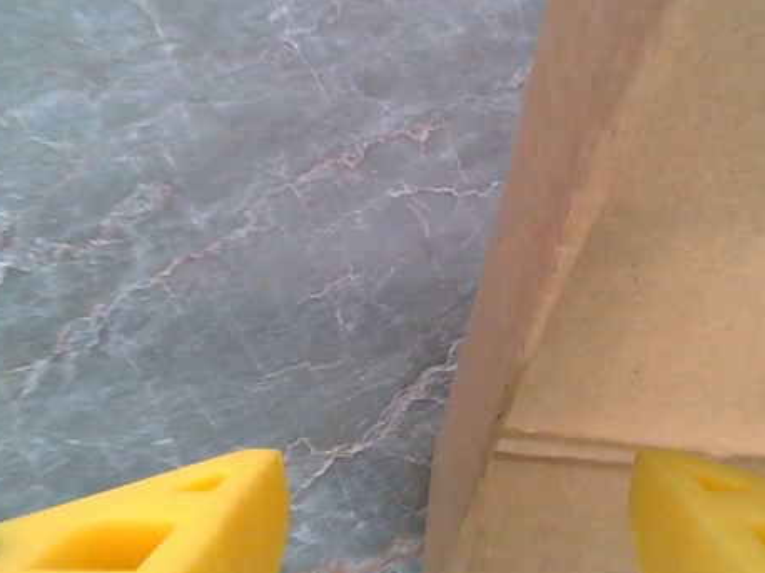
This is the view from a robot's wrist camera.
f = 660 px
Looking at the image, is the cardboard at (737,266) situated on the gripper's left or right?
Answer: right
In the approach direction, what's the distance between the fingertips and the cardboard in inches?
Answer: 1.8 inches
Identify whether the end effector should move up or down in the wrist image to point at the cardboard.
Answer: up
